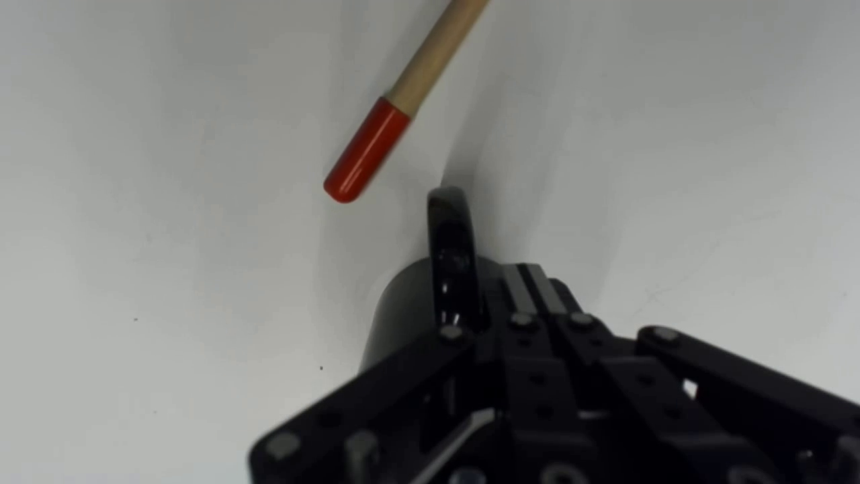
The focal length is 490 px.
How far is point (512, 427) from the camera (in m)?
0.087
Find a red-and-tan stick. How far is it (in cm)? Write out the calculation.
Location: (392, 113)
Opposite edges: (393, 87), (420, 105)
Apparent size = sqrt((420 - 393)**2 + (105 - 87)**2) = 32 px
Actual size ~ 1.4 cm
Depth = focal length * actual size / apparent size = 490 * 1.4 / 32 = 21.4 cm
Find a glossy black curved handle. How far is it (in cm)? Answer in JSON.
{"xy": [458, 251], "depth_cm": 16.3}
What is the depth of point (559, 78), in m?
0.213
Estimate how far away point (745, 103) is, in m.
0.213
